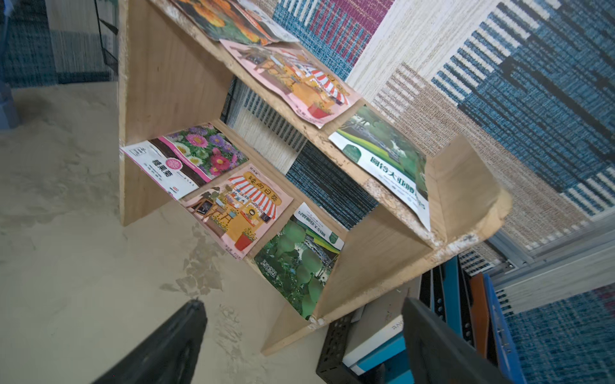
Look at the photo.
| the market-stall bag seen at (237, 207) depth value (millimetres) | 360 |
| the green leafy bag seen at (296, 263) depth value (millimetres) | 357 |
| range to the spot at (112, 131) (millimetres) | 576 |
